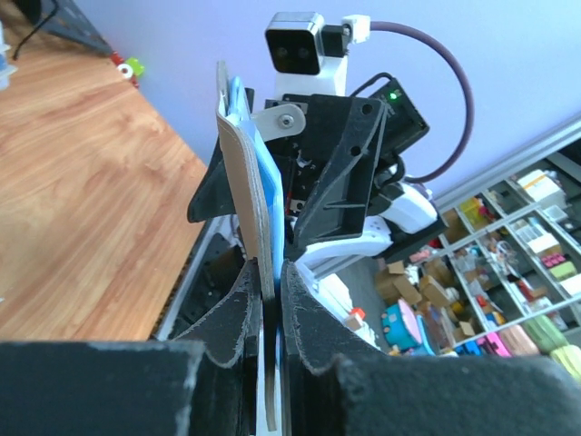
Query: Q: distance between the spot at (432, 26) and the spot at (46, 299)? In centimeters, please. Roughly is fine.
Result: around 69 centimeters
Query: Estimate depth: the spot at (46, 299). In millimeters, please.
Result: around 354 millimeters
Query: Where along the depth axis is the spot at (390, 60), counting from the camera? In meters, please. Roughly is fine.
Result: around 0.70 meters
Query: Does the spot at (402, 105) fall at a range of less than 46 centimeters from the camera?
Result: yes
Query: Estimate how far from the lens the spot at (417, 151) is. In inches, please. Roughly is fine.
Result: around 31 inches
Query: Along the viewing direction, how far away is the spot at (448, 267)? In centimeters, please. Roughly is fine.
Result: around 495 centimeters
